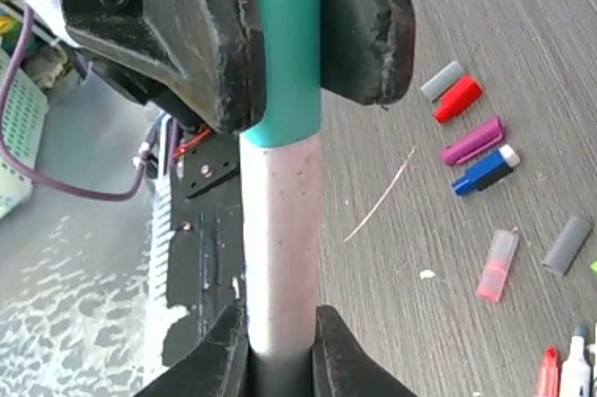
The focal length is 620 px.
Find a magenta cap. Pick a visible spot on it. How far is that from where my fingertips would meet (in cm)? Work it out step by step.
Where the fingertips would meet: at (282, 316), depth ≈ 14.9 cm
Magenta cap: at (490, 134), depth ≈ 37.2 cm
Forward = object depth - fingertip depth = 37.2 - 14.9 = 22.3 cm
Right of the fingertips ≈ 12.2 cm
Down from the fingertips ≈ -8.3 cm
Straight-line distance = √(forward² + right² + down²) = √(22.3² + 12.2² + (-8.3)²) = 26.7 cm
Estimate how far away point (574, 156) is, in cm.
34.1
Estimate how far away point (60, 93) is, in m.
0.89
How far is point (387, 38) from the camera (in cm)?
7.6
